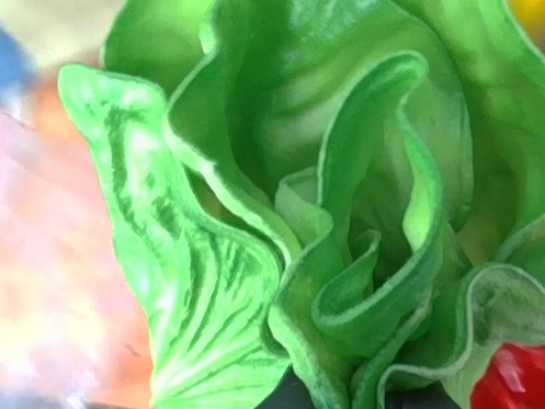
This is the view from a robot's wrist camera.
If I drew a straight line from the spot at <449, 105> to the lettuce at pixel <342, 181>, how long would it be in millimeters? Roughly is fine. Answer in JSON.
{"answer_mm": 22}
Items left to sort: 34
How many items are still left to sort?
34 items
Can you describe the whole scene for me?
A leafy green item that looks like a head of lettuce, possibly artificial, fills most of the view with its curled, wavy leaves. Behind it on the left is a blurry pinkish-orange and pale background with a bit of blue. There is a shiny red patch in the lower right corner and a touch of yellow in the upper right.
Please report the distance between the lens and the spot at <449, 105>. Use millimeters. Roughly is fine. Answer in JSON.
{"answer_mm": 115}
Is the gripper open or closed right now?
I can't tell from this view.
Who's closer to the camera, the spot at <410, 282> or the spot at <288, 101>? Answer in JSON.
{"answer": "spot at <410, 282>"}
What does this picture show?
It shows a close-up of curly green leaves resembling a lettuce, with blurry colourful surroundings.
